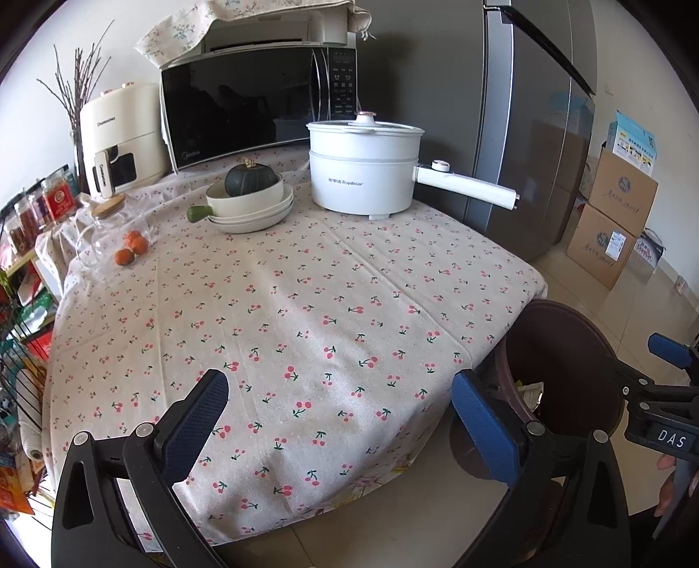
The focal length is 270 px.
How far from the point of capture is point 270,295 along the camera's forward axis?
33.8 centimetres

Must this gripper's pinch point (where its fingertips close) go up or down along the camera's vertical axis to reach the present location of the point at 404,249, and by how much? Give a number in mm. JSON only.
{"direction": "up", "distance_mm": 107}

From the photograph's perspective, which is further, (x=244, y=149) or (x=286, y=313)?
(x=244, y=149)

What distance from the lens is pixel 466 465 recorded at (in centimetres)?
40.1

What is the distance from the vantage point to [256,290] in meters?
0.347

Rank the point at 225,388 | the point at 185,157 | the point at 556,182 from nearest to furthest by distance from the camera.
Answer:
the point at 225,388 → the point at 185,157 → the point at 556,182

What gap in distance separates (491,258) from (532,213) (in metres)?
0.483

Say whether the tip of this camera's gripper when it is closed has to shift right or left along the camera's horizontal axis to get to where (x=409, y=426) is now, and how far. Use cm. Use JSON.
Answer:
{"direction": "right", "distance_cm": 6.5}

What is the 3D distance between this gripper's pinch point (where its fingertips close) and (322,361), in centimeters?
13.4

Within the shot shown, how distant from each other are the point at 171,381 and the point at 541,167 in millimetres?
952

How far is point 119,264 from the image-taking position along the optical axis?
0.385 m

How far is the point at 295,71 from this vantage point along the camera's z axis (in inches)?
17.41

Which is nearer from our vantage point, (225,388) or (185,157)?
(225,388)

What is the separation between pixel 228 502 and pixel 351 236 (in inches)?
16.14

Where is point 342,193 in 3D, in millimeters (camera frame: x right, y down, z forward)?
(1, -185, 468)

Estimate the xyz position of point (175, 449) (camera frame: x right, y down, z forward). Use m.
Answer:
(-0.051, 0.048, 0.061)

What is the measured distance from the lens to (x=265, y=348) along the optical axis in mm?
275

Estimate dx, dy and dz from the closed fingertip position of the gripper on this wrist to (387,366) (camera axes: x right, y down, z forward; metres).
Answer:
(0.044, 0.034, 0.117)

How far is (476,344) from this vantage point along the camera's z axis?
0.861ft

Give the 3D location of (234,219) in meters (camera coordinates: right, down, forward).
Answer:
(-0.182, -0.127, 0.418)

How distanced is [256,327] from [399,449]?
22.3 cm

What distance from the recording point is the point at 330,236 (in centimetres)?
44.6

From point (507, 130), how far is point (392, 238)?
363mm

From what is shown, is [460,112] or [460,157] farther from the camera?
[460,157]

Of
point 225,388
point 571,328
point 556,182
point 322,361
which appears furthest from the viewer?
point 556,182

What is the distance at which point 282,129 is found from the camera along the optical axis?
1.725ft

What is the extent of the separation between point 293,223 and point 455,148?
43.7 centimetres
